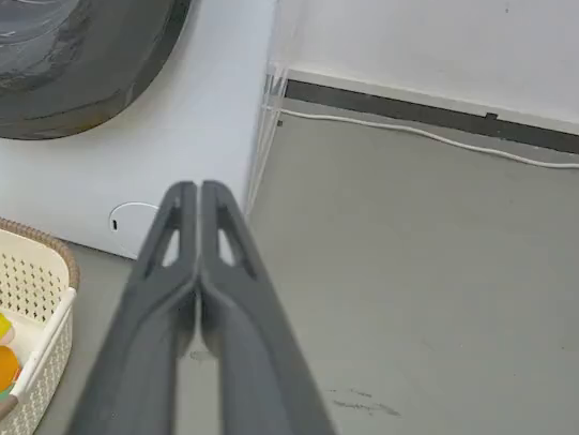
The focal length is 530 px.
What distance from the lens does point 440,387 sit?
2.301ft

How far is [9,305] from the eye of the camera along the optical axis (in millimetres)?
617

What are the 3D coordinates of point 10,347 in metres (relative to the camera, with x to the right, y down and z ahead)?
(-0.301, 0.143, 0.538)

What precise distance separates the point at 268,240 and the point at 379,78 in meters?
0.441

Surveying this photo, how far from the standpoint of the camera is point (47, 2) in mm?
480

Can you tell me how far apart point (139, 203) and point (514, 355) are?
1.704ft

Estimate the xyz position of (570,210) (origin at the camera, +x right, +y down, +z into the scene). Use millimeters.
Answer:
(470, -16, 995)

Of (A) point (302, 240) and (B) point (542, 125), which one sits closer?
(A) point (302, 240)

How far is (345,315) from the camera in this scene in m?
0.750

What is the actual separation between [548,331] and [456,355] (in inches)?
5.76

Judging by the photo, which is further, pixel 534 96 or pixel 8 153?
pixel 534 96

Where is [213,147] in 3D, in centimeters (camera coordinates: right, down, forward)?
(-8.0, -7.4, 54.7)

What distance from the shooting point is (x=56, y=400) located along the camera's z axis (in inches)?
22.60

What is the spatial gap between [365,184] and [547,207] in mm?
306

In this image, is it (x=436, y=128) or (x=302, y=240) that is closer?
(x=302, y=240)

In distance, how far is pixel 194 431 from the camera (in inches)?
23.22

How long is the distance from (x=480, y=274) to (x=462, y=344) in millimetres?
138

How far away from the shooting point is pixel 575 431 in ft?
2.272

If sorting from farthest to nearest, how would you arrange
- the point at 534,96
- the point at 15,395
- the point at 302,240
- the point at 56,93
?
the point at 534,96 → the point at 302,240 → the point at 56,93 → the point at 15,395

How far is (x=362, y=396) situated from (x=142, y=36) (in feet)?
1.594

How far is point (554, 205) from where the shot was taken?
99.7 centimetres

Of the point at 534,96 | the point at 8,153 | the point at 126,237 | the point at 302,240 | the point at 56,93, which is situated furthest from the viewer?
the point at 534,96

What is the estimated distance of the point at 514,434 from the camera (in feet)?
2.216
